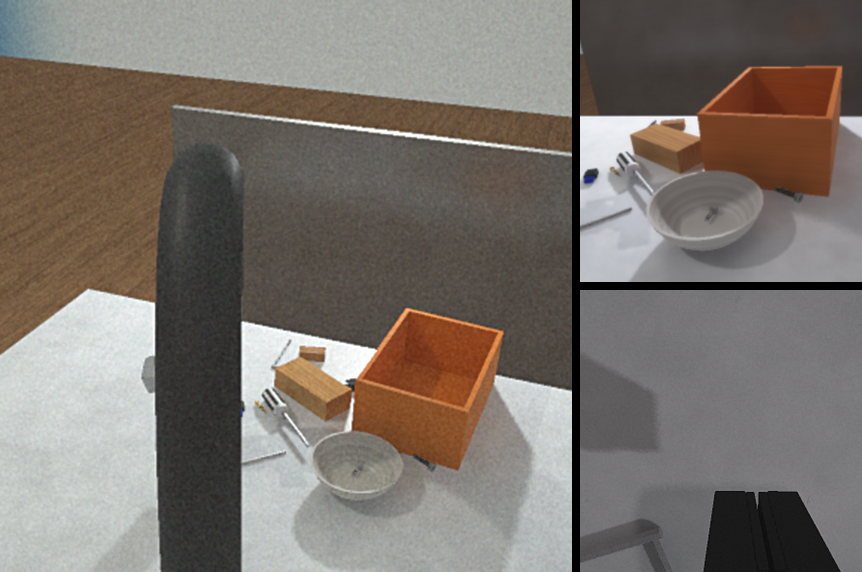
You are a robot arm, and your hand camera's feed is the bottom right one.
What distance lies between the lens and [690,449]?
0.124 meters

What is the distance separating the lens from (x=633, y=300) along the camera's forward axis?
0.111 m

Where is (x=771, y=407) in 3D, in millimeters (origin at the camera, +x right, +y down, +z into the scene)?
(15, -7, 120)

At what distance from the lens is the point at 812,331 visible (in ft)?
0.374

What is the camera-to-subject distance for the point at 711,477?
12.7 centimetres

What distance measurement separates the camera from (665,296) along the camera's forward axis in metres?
0.111

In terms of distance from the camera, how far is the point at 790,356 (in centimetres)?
11.6

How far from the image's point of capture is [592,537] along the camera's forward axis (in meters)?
0.132

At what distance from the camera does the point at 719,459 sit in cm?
12.5

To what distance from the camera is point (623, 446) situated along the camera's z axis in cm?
12.3
